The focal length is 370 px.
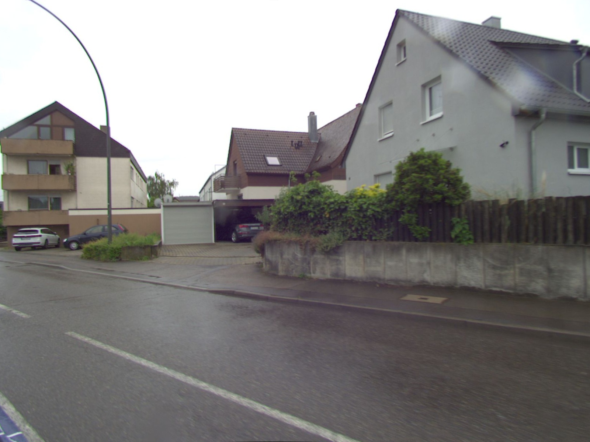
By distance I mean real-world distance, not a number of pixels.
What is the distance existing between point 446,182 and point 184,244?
16.0 metres

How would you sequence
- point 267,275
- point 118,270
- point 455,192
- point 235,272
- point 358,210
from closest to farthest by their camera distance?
point 455,192 → point 358,210 → point 267,275 → point 235,272 → point 118,270

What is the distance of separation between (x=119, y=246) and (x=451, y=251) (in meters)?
12.9

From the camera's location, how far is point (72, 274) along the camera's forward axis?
11.5m

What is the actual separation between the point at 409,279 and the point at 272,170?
1955 centimetres

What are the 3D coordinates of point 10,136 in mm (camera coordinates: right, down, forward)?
(-22381, -6505, 27793)

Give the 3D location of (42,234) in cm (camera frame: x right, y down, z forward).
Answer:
(-1695, 86, 2382)

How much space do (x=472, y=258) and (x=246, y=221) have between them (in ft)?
50.0

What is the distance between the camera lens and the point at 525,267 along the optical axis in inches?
268

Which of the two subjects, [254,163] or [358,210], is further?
[254,163]

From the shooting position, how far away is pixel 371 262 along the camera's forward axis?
8.47m

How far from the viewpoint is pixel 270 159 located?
29690 mm

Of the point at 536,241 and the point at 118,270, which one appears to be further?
the point at 118,270

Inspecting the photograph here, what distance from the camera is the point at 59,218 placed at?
27.8m

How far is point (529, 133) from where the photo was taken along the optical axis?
9.71 metres

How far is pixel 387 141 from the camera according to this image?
14.6 metres

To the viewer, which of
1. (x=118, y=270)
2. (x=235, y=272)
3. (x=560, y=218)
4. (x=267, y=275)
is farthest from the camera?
(x=118, y=270)

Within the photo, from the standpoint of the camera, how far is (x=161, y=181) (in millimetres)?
76614

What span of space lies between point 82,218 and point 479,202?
79.7 ft

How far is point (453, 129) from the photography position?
37.5 ft

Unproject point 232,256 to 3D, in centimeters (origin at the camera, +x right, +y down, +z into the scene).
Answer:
(-242, 135, 1419)

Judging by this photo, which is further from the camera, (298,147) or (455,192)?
(298,147)

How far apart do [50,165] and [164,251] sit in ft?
71.7
